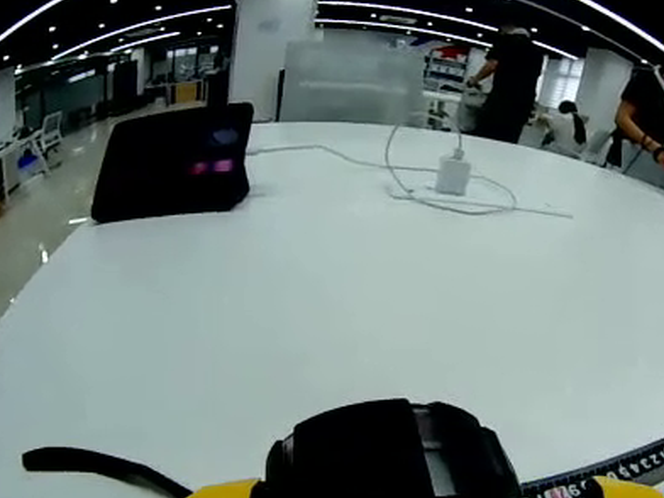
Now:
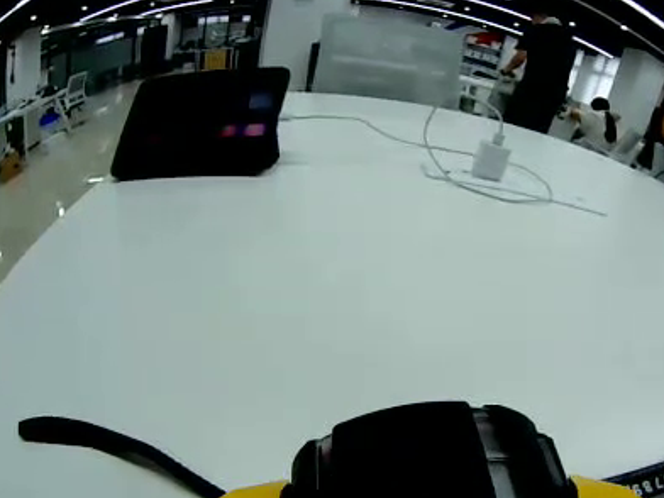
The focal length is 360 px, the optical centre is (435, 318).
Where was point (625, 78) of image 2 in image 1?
[591, 79]
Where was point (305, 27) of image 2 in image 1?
[272, 55]
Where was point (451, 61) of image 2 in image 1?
[414, 78]
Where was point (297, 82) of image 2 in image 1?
[266, 111]
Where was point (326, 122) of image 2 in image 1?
[290, 153]
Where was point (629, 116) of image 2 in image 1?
[597, 115]
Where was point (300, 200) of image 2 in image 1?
[271, 231]
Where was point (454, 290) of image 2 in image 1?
[419, 304]
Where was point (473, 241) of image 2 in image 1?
[437, 256]
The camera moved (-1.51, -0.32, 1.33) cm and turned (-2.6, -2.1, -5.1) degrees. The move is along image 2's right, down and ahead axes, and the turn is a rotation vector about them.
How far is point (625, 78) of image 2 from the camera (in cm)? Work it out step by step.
Same point in image 1: (591, 79)
Lens distortion: too large to triangulate
Depth: about 434.9 cm
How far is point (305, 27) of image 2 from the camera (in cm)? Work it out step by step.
Same point in image 1: (272, 55)
Lens distortion: too large to triangulate
Depth: about 297.6 cm
